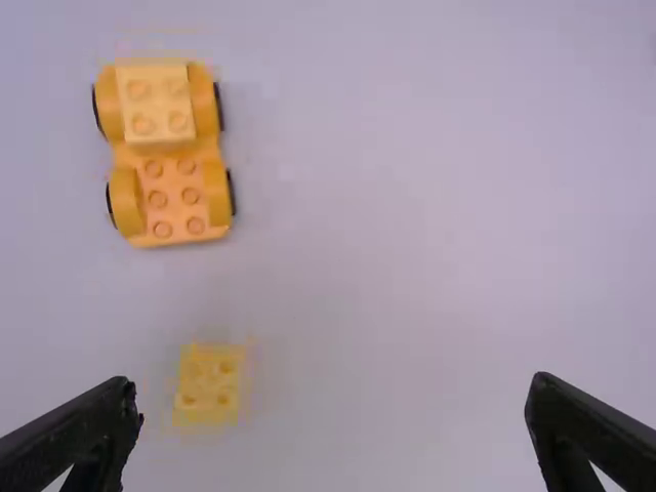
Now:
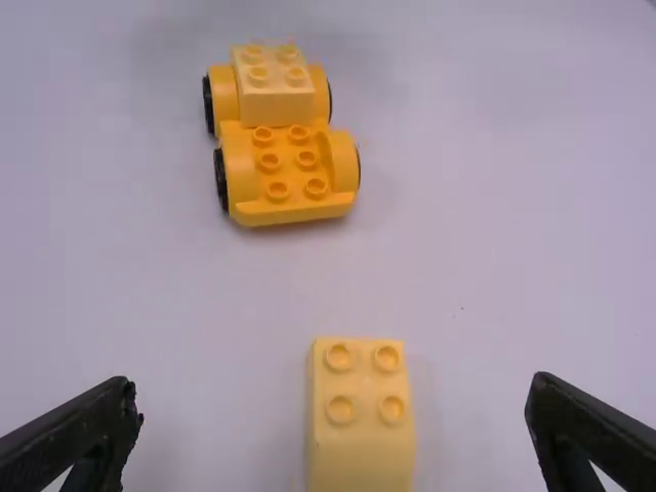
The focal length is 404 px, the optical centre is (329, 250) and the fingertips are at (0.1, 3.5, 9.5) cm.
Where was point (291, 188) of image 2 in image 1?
[174, 225]
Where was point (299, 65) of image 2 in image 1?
[182, 101]
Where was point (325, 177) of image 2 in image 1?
[204, 213]
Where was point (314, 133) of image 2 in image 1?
[199, 163]
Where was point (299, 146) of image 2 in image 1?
[185, 177]
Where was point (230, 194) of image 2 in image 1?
[118, 227]
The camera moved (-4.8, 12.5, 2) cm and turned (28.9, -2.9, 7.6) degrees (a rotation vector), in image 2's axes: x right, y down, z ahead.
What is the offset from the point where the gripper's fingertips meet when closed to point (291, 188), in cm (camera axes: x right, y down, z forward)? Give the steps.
Match in image 1: (174, 225)
Lens distortion: small
With the camera's turn undone = (174, 225) rotated by (-28.9, 2.9, -7.6) degrees = (193, 462)
Parallax in y = 462 − 188 = 274 px
Pixels from centre = 462 − 250 = 212 px
Depth = (focal length × move down − pixels from centre × move ahead) ÷ parallax = (404 × 12.5 − 212 × 2) ÷ 274 = (5050 − 424) ÷ 274 = 4626 ÷ 274 = 16.9 cm
Right of the camera = (x − centre x) × depth ÷ focal length = (291 − 329) × 16.9 ÷ 404 = -1.6 cm
Down from the camera = (y − centre y) × depth ÷ focal length = (188 − 250) × 16.9 ÷ 404 = -2.6 cm
From the fingertips = (right, down, depth) − fingertips = (-1.6, -2.6, 16.9) − (0.1, 3.5, 9.5) = (-1.7, -6.1, 7.4) cm
Between the fingers? no
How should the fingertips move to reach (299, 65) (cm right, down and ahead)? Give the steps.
Match in image 1: (182, 101)
Lens distortion: small
With the camera's turn undone = (182, 101) rotated by (-28.9, 2.9, -7.6) degrees = (206, 330)
Parallax in y = 330 − 65 = 265 px
Pixels from centre = 330 − 250 = 80 px
Depth = (focal length × move down − pixels from centre × move ahead) ÷ parallax = (404 × 12.5 − 80 × 2) ÷ 265 = (5050 − 160) ÷ 265 = 4890 ÷ 265 = 18.5 cm
Right of the camera = (x − centre x) × depth ÷ focal length = (299 − 329) × 18.5 ÷ 404 = -1.4 cm
Down from the camera = (y − centre y) × depth ÷ focal length = (65 − 250) × 18.5 ÷ 404 = -8.5 cm
From the fingertips = (right, down, depth) − fingertips = (-1.4, -8.5, 18.5) − (0.1, 3.5, 9.5) = (-1.5, -12.0, 9.0) cm
Between the fingers? no
